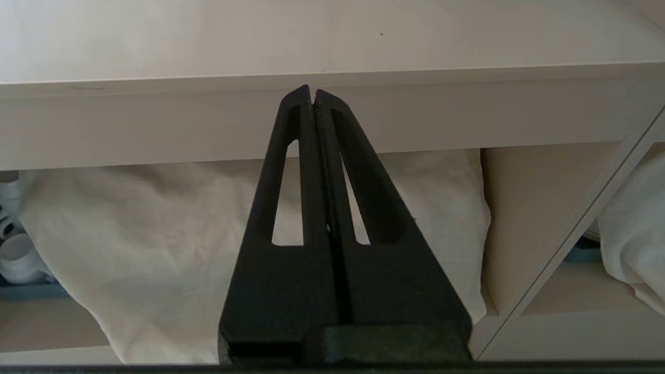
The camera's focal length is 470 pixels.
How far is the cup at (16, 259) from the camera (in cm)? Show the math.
True size ≈ 7.7 cm
Opposite edges: (5, 241), (32, 283)
Apparent size = √((32 − 5)² + (283 − 241)²) = 50 px
Distance = focal length × true size / apparent size = 470 × 7.7 / 50 = 72.4 cm
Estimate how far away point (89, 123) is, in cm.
38.6
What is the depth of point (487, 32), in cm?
41.9
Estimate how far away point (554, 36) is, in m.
0.416
